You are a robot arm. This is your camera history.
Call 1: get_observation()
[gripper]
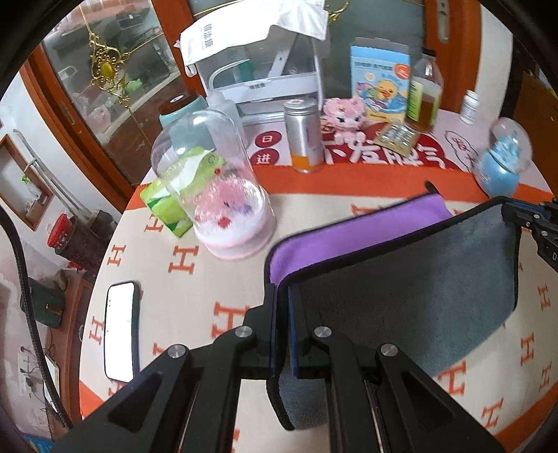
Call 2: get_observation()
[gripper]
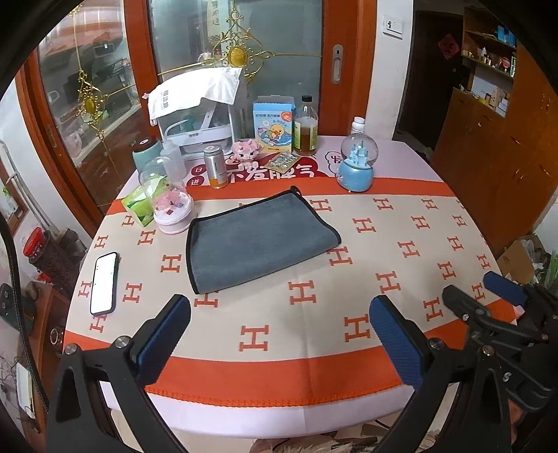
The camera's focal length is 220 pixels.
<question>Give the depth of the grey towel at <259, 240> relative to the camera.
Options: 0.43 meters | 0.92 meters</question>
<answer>0.43 meters</answer>
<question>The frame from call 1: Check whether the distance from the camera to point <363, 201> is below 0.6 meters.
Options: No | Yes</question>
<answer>Yes</answer>
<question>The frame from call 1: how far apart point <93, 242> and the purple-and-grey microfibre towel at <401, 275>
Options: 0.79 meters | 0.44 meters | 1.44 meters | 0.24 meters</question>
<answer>1.44 meters</answer>
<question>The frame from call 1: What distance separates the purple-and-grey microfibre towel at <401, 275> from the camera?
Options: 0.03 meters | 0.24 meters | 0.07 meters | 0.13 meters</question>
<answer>0.13 meters</answer>
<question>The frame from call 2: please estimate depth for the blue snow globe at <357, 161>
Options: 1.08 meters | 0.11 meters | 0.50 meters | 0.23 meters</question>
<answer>0.50 meters</answer>
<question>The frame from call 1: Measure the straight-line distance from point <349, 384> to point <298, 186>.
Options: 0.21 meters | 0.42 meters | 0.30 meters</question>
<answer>0.30 meters</answer>
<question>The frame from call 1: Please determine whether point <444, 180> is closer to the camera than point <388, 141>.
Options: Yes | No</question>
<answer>Yes</answer>
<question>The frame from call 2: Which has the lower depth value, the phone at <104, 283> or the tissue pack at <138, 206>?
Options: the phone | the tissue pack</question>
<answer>the phone</answer>
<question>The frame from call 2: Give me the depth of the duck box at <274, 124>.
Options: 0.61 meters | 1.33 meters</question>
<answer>0.61 meters</answer>
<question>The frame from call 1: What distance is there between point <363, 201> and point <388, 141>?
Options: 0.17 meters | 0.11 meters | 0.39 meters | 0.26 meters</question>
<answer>0.17 meters</answer>
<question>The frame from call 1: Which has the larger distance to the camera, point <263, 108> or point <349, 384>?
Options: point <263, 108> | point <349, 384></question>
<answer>point <263, 108></answer>
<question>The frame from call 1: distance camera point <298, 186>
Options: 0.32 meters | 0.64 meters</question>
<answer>0.32 meters</answer>
